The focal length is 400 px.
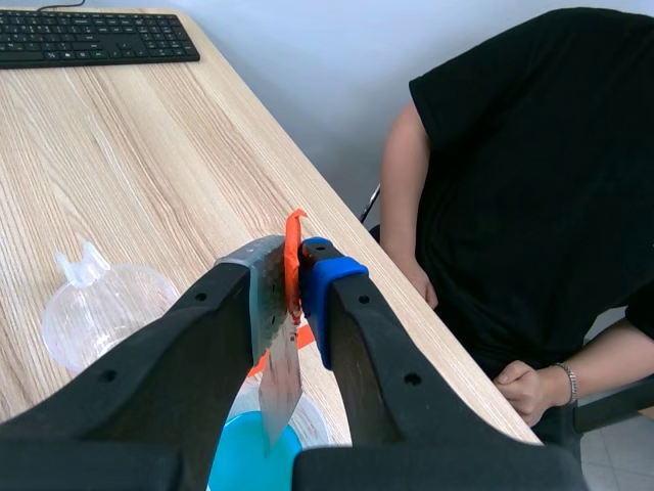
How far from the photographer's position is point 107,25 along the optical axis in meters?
0.614

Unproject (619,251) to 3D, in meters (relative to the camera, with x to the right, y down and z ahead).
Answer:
(0.391, 0.010, 0.540)

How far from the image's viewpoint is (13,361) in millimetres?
333

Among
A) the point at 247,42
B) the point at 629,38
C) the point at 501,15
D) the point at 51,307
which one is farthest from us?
the point at 247,42

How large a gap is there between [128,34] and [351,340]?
717 millimetres

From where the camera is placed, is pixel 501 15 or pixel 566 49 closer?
pixel 566 49

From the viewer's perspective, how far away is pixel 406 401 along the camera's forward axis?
0.198ft

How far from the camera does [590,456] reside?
4.459 ft

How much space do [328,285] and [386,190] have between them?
62.4 centimetres

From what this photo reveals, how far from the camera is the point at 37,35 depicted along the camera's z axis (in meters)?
0.554

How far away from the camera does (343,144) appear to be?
3.047 ft

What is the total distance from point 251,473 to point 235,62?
2.403 ft

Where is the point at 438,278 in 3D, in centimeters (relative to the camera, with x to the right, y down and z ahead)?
(17.6, 5.9, 66.8)

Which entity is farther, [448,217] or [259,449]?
[448,217]

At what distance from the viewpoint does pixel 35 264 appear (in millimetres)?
386

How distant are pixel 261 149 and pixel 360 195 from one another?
496mm

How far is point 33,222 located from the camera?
0.410 metres

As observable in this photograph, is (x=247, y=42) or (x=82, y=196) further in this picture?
(x=247, y=42)

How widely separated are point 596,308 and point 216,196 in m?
0.574

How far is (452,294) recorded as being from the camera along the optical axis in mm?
654

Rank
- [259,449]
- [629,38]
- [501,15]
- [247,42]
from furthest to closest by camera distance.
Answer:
[247,42] > [501,15] > [629,38] > [259,449]

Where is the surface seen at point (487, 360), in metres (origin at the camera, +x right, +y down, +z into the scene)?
(0.258, 0.195, 0.664)

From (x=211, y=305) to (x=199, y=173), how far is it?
1.555 ft
